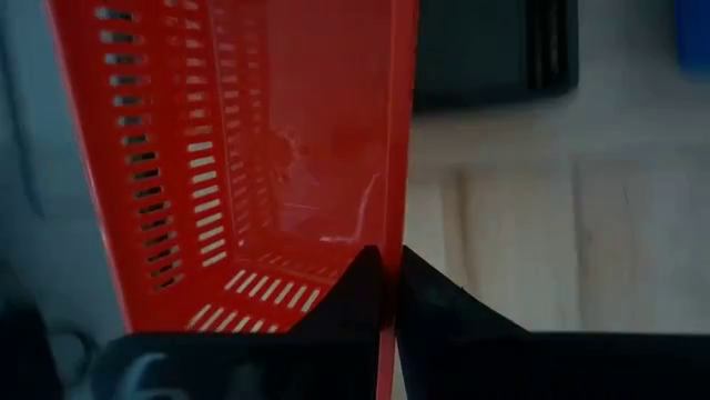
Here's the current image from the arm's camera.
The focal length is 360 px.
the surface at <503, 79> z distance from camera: 22.2 centimeters
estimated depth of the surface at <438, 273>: 8.4 centimeters
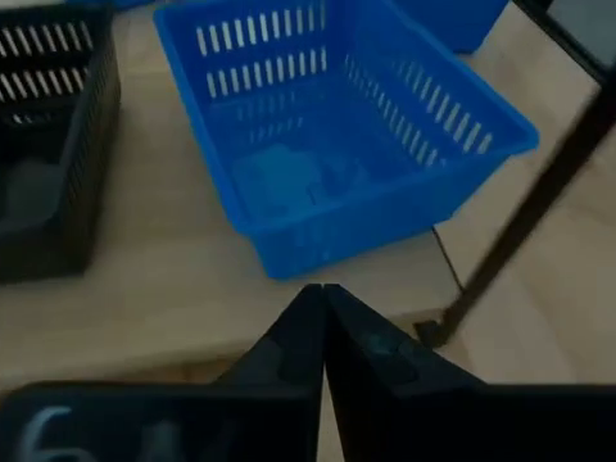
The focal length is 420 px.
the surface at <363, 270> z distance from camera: 19.4 centimeters
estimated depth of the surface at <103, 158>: 21.0 centimeters
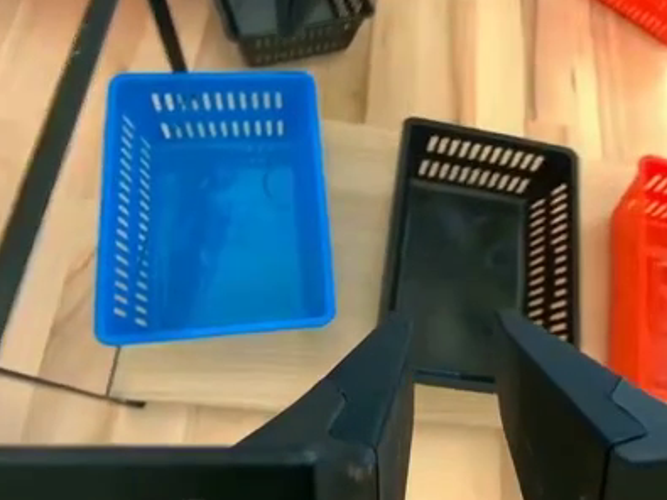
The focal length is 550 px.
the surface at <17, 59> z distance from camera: 45.1 centimeters
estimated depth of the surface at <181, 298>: 33.7 centimeters
